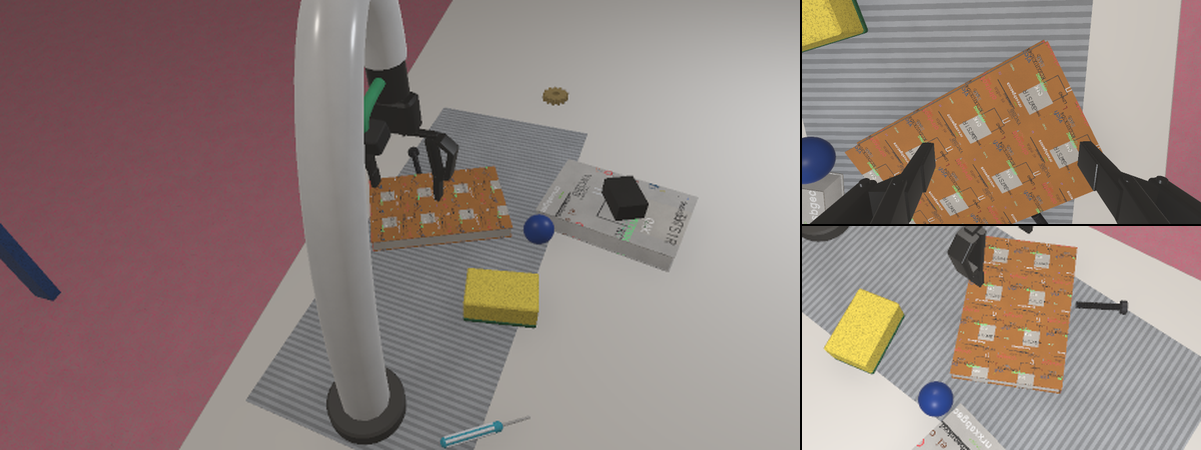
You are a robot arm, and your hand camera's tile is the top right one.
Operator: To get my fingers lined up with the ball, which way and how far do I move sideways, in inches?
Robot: 6.6 inches left
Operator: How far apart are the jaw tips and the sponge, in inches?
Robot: About 6.6 inches
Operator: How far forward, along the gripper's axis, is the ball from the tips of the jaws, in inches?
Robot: About 1.9 inches
